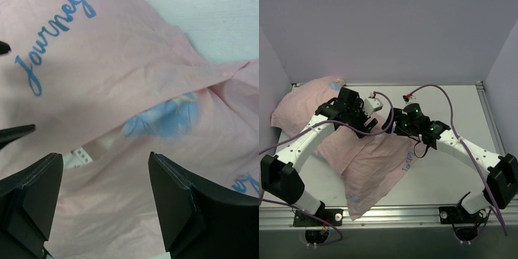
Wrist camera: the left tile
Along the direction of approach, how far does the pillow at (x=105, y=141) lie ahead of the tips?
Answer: About 0.048 metres.
